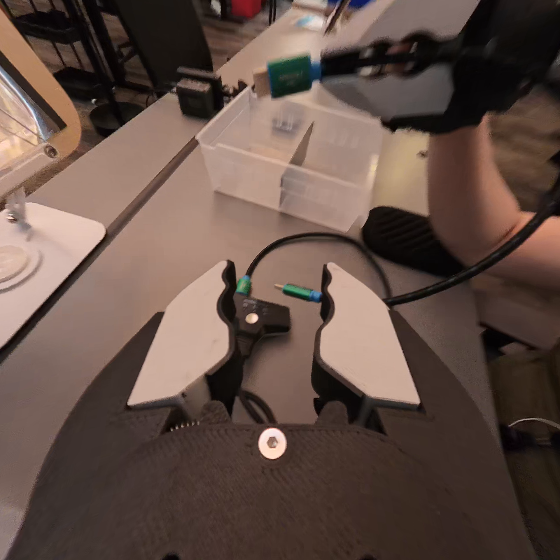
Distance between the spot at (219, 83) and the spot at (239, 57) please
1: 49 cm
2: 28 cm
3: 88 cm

1: 49 cm

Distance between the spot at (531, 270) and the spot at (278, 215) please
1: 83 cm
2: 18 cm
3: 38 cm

3: 38 cm

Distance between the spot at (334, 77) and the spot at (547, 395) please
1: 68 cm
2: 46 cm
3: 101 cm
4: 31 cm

2: 46 cm

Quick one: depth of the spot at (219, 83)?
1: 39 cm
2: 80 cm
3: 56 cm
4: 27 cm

3: 56 cm

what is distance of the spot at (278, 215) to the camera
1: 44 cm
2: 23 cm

1: 44 cm

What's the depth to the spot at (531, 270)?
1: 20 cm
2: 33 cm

2: 33 cm

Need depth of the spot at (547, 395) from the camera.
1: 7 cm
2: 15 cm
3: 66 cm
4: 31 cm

4: 31 cm

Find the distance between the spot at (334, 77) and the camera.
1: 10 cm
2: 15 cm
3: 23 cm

2: 15 cm

